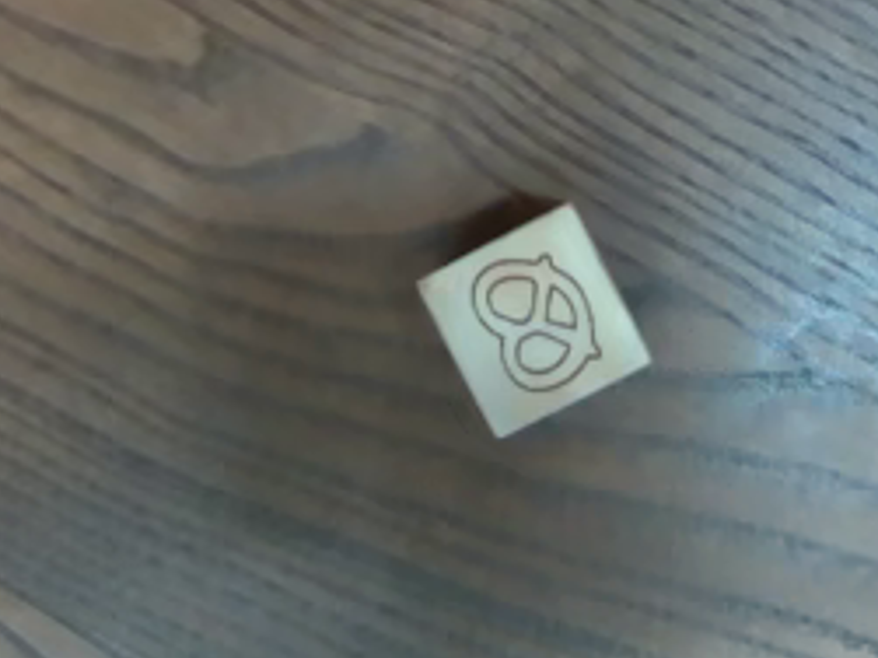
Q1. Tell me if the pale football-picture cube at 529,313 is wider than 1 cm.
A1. yes

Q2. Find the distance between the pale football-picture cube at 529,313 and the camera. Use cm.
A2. 19

